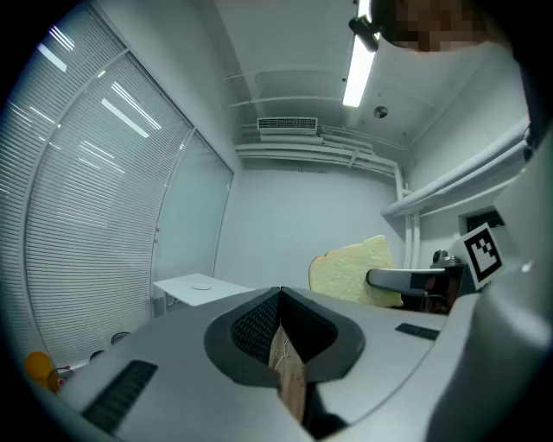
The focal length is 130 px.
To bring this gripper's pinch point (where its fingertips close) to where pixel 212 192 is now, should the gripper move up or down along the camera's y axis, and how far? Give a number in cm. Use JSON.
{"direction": "up", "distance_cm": 45.9}

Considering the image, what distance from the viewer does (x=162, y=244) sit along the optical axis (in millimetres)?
1032

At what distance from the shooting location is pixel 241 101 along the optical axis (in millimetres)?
1555

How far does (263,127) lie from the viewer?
1.645 metres

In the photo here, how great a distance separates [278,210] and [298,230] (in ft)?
1.491

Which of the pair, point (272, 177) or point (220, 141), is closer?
point (220, 141)

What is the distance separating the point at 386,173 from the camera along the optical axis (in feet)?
5.677

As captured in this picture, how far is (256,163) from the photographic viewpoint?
2404 millimetres

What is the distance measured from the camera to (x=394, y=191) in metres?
1.892

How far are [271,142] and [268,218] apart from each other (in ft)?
4.022

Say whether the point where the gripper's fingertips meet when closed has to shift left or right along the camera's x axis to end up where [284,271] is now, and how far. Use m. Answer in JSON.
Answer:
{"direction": "right", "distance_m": 0.104}

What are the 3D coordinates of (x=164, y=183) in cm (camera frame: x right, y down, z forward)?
(-106.3, -35.6, 98.3)

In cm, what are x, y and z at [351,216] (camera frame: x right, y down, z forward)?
(117.6, -7.6, 190.9)

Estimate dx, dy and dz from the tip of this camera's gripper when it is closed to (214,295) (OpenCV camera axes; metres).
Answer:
(-0.508, 0.547, 0.794)

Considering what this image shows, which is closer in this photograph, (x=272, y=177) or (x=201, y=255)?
(x=201, y=255)

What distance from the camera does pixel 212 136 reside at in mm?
1453

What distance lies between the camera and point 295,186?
2167 millimetres

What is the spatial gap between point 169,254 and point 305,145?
7.286ft

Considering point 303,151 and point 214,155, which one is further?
point 303,151

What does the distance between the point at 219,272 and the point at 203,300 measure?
4.276ft

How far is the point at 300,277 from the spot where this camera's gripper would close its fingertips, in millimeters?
1881

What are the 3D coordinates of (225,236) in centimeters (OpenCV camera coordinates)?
(-85.2, 26.7, 208.1)

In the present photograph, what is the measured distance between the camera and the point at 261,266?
191.3 cm

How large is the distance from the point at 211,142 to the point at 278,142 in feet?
3.221

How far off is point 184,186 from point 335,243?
6.940ft
